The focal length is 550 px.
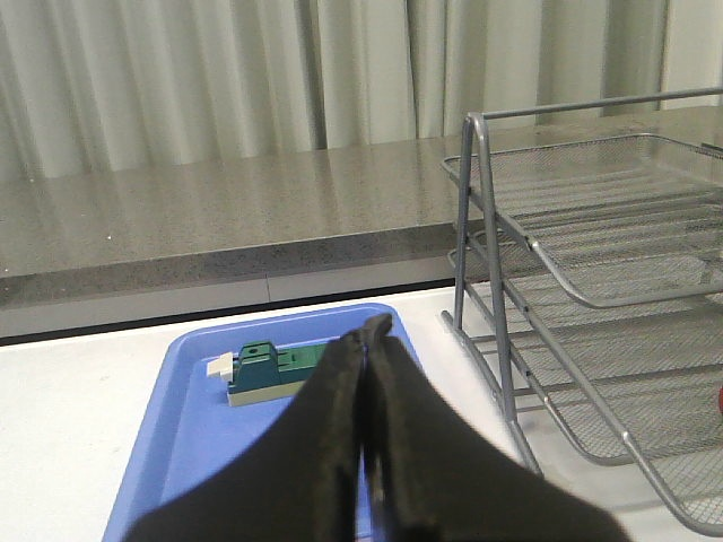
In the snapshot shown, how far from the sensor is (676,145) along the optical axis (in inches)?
24.49

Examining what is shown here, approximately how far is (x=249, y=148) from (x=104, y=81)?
32.1cm

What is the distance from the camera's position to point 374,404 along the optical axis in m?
0.101

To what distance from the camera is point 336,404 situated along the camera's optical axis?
0.291 feet

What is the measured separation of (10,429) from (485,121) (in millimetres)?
546

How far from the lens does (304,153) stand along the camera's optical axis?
4.150 ft

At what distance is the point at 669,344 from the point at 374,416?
54.4 centimetres

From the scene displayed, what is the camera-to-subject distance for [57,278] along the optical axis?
70.3cm

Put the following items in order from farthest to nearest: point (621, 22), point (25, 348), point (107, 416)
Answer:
1. point (621, 22)
2. point (25, 348)
3. point (107, 416)

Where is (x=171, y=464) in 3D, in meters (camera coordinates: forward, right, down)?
(0.483, -0.165, 0.189)

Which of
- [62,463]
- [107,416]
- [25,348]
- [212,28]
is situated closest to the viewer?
[62,463]

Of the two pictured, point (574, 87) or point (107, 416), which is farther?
point (574, 87)

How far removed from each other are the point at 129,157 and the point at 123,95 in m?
0.134

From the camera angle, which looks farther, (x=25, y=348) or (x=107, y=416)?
(x=25, y=348)

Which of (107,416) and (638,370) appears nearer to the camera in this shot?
(638,370)

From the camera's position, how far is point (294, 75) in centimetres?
121.1

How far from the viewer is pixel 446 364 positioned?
1.947 ft

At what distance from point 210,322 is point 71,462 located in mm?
258

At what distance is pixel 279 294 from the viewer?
2.467 feet

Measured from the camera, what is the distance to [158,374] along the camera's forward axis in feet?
1.890

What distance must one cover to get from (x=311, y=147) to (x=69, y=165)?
0.535 meters

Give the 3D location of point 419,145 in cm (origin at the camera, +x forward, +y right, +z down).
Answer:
(122.6, 12.7, -22.3)

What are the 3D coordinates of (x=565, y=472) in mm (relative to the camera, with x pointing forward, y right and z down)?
(439, 160, 178)
